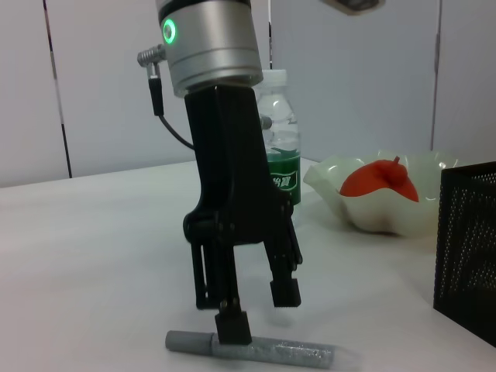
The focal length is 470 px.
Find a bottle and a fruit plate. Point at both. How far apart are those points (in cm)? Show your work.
Bottle: at (281, 135), depth ≈ 50.3 cm
Fruit plate: at (383, 211), depth ≈ 46.9 cm
Difference in the image plane ≈ 12.7 cm
Depth difference = 50.3 - 46.9 = 3.4 cm
Distance = √(difference in the image plane² + depth difference²) = √(12.7² + 3.4²) = 13.1 cm
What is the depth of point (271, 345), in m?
0.305
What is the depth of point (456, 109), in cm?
58.8
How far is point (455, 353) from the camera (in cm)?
30.7
